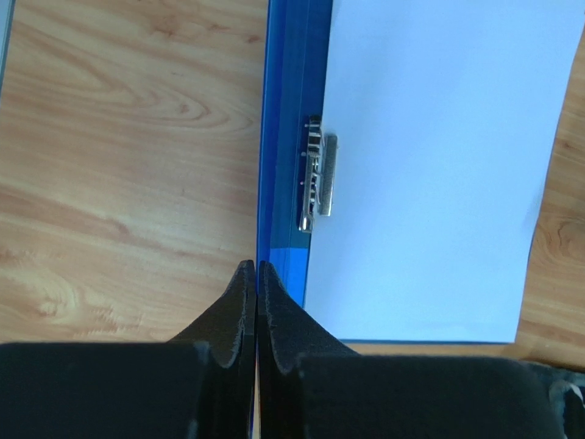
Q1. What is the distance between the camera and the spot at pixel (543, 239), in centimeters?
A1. 40.3

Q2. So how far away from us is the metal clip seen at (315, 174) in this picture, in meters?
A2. 0.331

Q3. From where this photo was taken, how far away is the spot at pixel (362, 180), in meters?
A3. 0.357

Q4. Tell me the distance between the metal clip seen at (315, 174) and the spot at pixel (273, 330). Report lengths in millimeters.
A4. 257

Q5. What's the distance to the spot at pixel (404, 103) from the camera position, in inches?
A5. 13.7

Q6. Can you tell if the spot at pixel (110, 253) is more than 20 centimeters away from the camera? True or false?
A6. true

